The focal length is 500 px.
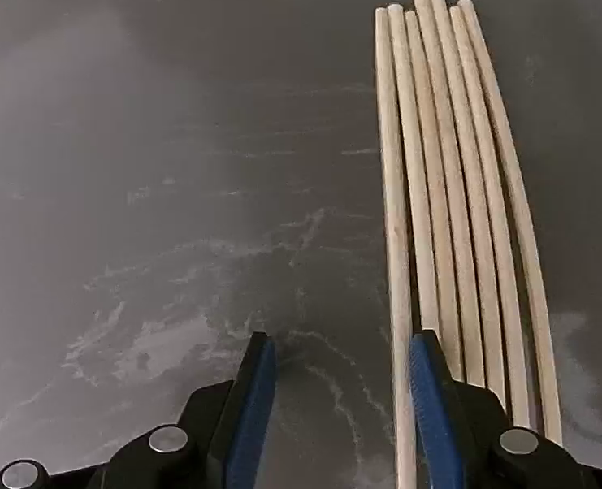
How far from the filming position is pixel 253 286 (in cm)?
13.6

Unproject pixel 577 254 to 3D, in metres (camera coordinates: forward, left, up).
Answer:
(0.135, -0.083, -0.004)

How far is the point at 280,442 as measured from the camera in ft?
0.432

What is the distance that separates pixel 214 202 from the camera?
0.455ft

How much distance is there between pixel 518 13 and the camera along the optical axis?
143 mm

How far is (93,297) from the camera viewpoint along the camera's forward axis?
5.38 inches

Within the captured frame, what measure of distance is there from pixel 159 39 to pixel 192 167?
0.045m

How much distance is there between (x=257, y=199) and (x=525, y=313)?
0.083m

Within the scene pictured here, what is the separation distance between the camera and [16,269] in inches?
5.43

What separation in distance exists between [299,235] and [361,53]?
0.058 meters

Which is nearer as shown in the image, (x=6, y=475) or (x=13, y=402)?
(x=6, y=475)

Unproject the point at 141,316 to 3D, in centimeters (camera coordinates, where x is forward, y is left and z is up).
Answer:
(13.6, 4.5, -2.0)

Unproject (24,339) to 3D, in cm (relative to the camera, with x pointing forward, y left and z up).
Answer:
(13.6, 8.5, -3.0)

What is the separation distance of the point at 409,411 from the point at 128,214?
0.313 feet

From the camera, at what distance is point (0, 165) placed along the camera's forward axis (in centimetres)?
14.2

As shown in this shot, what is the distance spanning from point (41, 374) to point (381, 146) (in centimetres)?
12.2

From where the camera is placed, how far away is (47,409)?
13.4 centimetres

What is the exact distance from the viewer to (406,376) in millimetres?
130

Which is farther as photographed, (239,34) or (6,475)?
(239,34)

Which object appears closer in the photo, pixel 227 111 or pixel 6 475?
pixel 6 475

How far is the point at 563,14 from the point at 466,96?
0.055 metres
